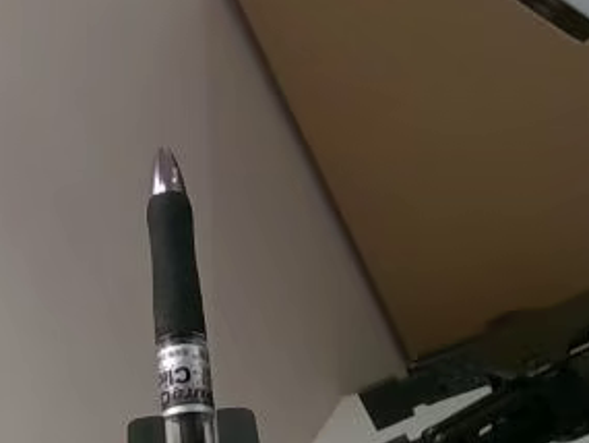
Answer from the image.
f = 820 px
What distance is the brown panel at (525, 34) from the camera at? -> approx. 0.840 m
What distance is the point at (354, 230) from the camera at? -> approx. 1.002 m
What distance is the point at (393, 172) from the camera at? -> approx. 0.954 m
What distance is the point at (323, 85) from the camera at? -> approx. 0.946 m
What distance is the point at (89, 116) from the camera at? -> approx. 0.701 m
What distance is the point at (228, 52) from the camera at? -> approx. 0.913 m
